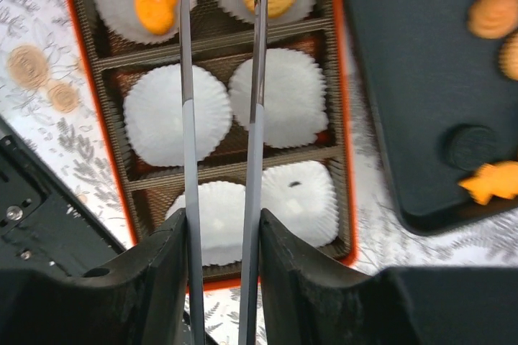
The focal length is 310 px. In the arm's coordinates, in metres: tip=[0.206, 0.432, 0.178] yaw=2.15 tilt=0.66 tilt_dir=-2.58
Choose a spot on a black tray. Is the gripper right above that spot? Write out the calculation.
Black tray: at (439, 88)
Going straight down, the gripper lands at: (223, 166)
Offset right in the picture ≈ 0.211 m
Offset up in the picture ≈ 0.067 m
Picture right, in the arm's axes = (cos(yaw), sin(yaw)) = (cos(2.15), sin(2.15)) = (-0.547, 0.837)
Picture up, in the arm's axes = (-sin(yaw), cos(yaw)) = (-0.837, -0.547)
Move = offset right × picture right + offset up × picture up = 0.211 × (-0.547, 0.837) + 0.067 × (-0.837, -0.547) = (-0.171, 0.140) m
Goal = tip + move = (0.206, 0.432) + (-0.171, 0.140) = (0.035, 0.572) m
Length of the move = √((-0.171)² + 0.140²) = 0.221 m
Lined up (within 0.02 m)? 0.221 ≥ 0.02, so no
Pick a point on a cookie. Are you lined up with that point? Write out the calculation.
Cookie: at (496, 16)
Going straight down, the gripper lands at: (223, 166)
Offset right in the picture ≈ 0.245 m
Offset up in the picture ≈ 0.129 m
Picture right, in the arm's axes = (cos(yaw), sin(yaw)) = (cos(2.15), sin(2.15)) = (-0.547, 0.837)
Picture up, in the arm's axes = (-sin(yaw), cos(yaw)) = (-0.837, -0.547)
Move = offset right × picture right + offset up × picture up = 0.245 × (-0.547, 0.837) + 0.129 × (-0.837, -0.547) = (-0.242, 0.135) m
Goal = tip + move = (0.206, 0.432) + (-0.242, 0.135) = (-0.036, 0.567) m
Length of the move = √((-0.242)² + 0.135²) = 0.277 m
Lined up (within 0.02 m)? 0.277 ≥ 0.02, so no
